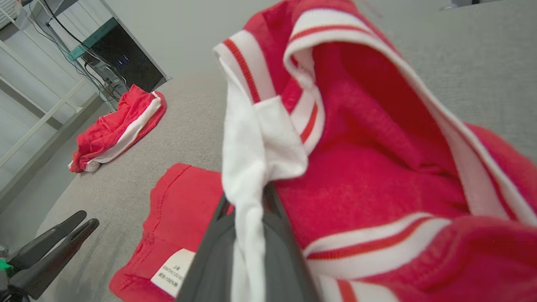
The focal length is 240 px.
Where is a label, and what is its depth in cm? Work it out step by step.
Position in the image: (169, 276)
Edges: (162, 289), (182, 249)
Size in pixels = √((182 - 162)² + (289 - 249)²) = 45 px
Real size ≈ 3.0 cm
Distance from the camera = focal length · real size / size in pixels = 240 · 3.0 / 45 = 16.0 cm
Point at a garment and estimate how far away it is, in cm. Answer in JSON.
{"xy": [119, 128], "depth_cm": 39.8}
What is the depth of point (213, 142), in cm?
28.0
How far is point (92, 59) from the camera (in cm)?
151.7
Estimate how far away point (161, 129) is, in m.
0.39
